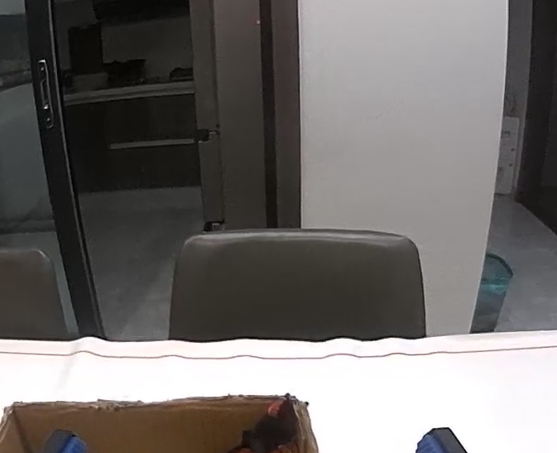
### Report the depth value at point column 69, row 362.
64.2 cm

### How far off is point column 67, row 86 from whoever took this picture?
340.1 cm

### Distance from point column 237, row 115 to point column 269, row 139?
17.5 cm

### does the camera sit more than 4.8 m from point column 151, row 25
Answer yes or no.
no

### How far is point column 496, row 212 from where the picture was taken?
327.8 cm

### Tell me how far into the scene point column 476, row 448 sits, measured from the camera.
48.9 cm

